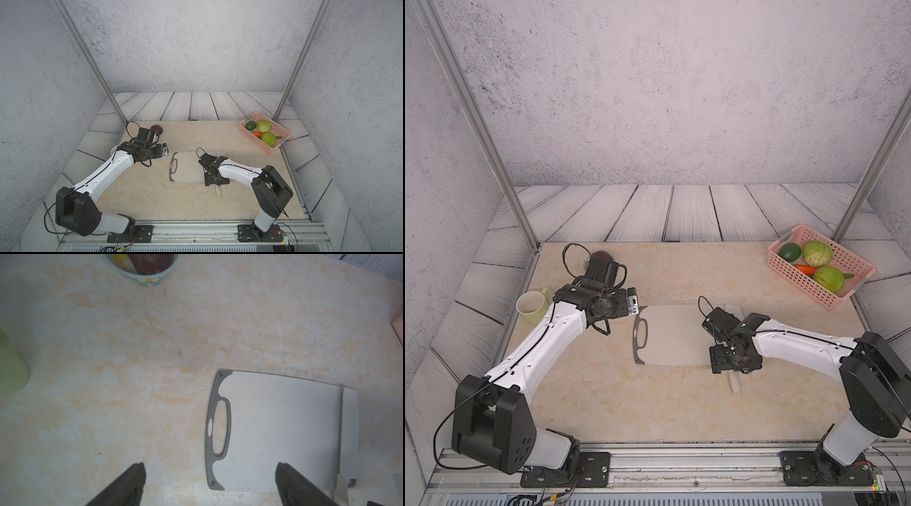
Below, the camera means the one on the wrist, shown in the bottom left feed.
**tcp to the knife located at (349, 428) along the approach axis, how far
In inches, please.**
Approx. 6.8 inches

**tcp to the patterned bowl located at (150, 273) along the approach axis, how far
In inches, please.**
Approx. 7.7 inches

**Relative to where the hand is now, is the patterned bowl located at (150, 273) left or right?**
Left

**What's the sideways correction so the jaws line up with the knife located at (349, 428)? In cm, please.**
31.9 centimeters right

